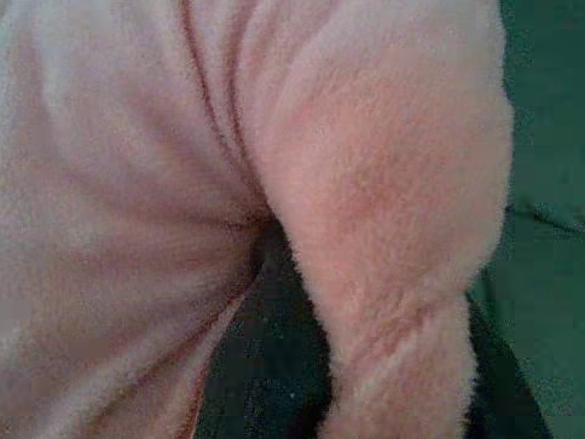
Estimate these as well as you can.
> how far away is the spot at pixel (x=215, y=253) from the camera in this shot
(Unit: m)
The depth is 0.093 meters.
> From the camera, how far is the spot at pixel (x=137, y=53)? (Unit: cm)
The spot at pixel (x=137, y=53) sits about 8.7 centimeters away.
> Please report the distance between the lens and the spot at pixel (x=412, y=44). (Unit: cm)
6.4 centimeters.
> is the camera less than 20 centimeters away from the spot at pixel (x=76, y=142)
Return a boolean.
true
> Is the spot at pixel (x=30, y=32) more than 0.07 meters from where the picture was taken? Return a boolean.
true
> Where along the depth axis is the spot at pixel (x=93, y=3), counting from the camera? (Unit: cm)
Estimated at 9.2 centimeters.
